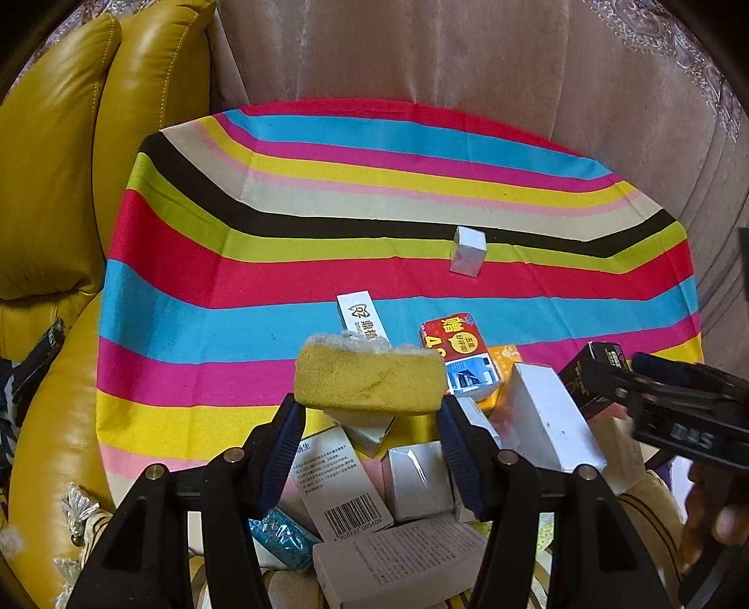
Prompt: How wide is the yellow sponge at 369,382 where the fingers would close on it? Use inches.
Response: About 1.1 in.

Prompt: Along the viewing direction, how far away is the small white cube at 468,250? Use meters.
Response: 0.291 m.

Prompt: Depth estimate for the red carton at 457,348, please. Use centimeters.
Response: Roughly 18.0 cm.

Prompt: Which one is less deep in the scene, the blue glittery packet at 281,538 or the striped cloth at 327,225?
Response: The closer one is the blue glittery packet.

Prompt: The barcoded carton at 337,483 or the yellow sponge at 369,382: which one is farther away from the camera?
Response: the barcoded carton

